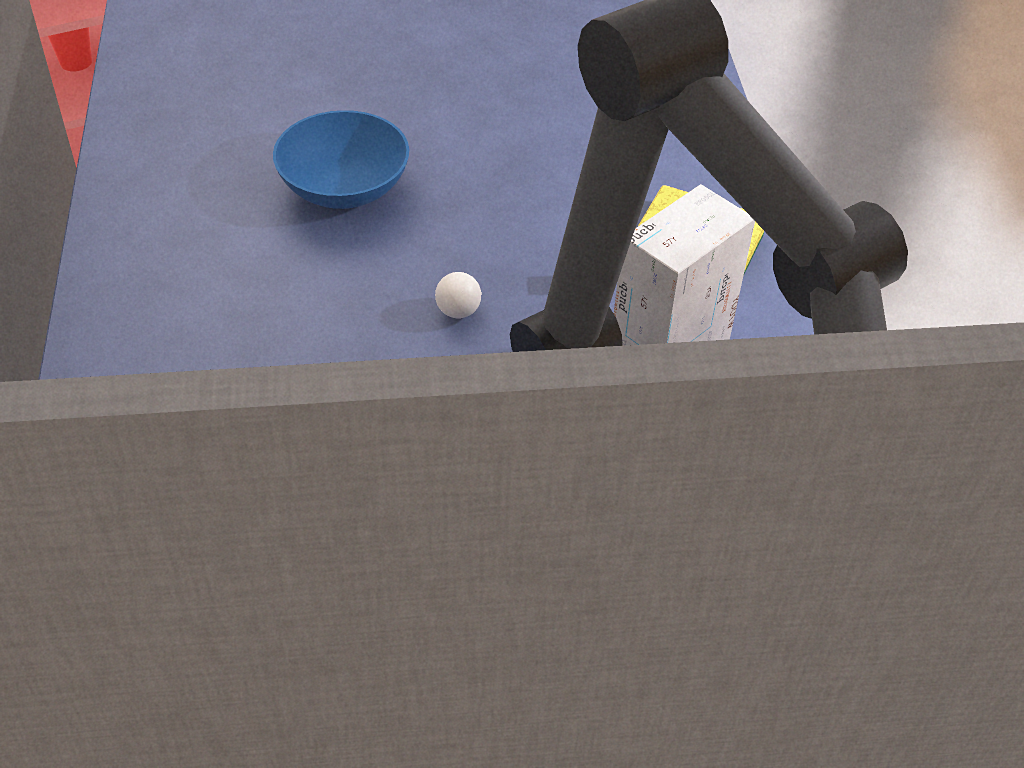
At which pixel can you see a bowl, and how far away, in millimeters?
(341,158), 1372 millimeters

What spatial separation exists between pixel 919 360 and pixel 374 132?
3.085ft

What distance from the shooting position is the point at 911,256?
2.223 metres

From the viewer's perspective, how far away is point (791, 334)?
122.6cm

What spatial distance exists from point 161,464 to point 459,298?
27.84 inches

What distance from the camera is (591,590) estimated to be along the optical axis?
603 mm

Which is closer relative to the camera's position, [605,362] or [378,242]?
[605,362]

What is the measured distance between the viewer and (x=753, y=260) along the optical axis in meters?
1.292

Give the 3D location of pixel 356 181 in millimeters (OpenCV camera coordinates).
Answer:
(-160, -208, 1350)

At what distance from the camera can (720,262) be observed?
1083mm

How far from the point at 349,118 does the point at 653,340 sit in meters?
0.453

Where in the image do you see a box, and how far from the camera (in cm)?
(684, 272), 104.4 cm

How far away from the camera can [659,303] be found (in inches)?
42.33

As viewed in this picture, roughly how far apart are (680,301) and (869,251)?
8.73 inches

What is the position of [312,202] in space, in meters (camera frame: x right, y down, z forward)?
(-0.197, -0.179, 1.299)

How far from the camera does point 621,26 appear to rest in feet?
2.460

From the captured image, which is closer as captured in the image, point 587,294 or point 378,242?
point 587,294

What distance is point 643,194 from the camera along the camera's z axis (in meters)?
0.871

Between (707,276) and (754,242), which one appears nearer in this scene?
(707,276)
